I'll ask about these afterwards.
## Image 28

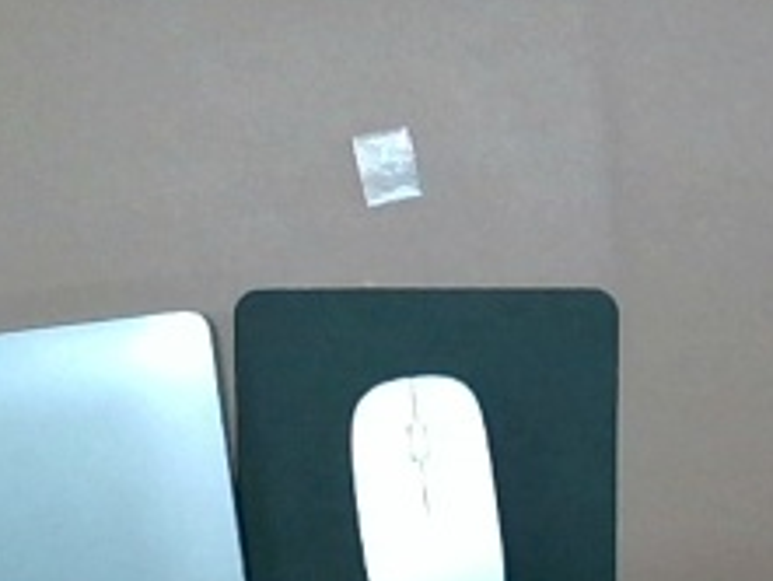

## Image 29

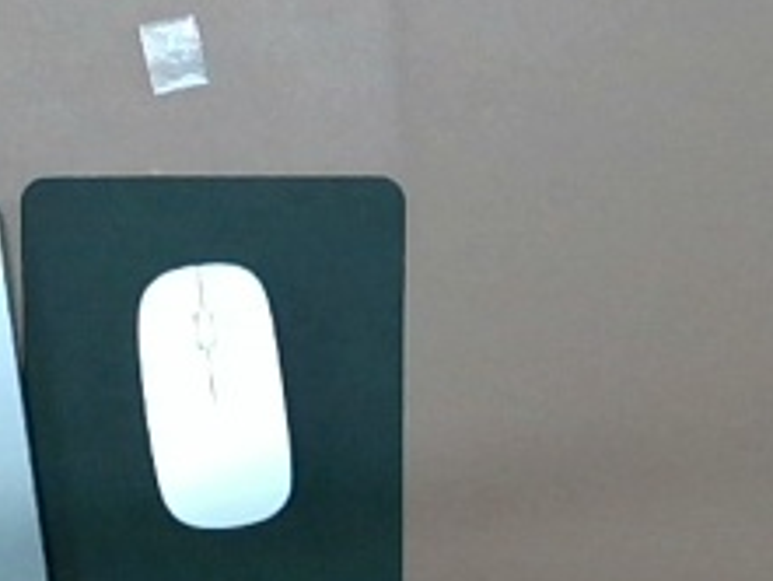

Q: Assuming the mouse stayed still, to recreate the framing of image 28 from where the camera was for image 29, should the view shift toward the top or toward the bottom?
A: toward the top
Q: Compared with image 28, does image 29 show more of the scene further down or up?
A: down
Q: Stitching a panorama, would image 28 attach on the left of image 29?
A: yes
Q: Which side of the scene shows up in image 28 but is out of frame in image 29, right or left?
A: left
